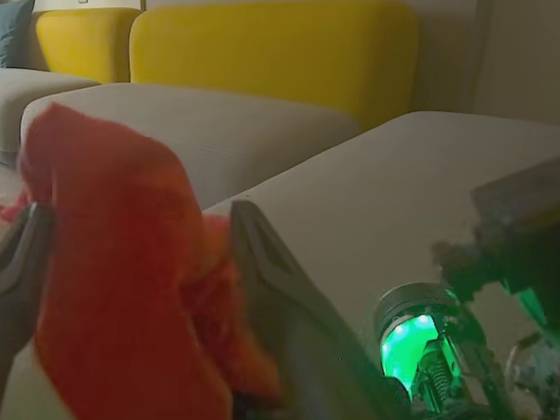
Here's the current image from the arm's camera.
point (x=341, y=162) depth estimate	0.9 metres
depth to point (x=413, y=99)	1.6 metres
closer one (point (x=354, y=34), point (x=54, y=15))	Point (x=354, y=34)
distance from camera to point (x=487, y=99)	1.8 metres
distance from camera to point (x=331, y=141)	1.2 metres
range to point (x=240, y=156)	1.1 metres
